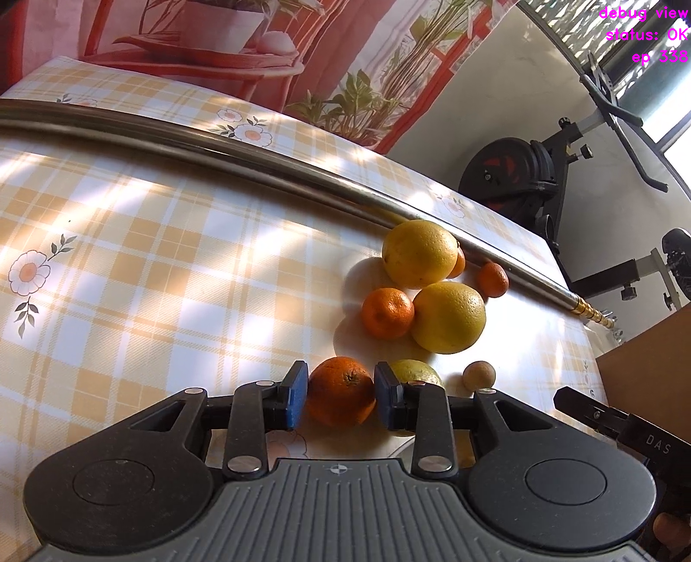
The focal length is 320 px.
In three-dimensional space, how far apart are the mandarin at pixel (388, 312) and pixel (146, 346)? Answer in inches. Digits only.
5.7
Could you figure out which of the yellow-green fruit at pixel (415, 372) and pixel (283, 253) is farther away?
pixel (283, 253)
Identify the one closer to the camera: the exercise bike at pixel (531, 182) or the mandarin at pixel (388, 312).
mandarin
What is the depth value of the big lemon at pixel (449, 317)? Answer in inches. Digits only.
8.1
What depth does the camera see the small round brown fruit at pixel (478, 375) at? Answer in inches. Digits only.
9.0
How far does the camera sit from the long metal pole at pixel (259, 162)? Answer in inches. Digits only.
8.9
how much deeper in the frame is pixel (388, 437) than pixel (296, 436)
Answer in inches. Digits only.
1.0
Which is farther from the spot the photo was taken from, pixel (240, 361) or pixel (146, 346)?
pixel (240, 361)
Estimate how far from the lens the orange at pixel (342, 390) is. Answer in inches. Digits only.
5.6
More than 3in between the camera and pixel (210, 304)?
yes
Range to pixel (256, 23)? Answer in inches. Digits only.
14.9
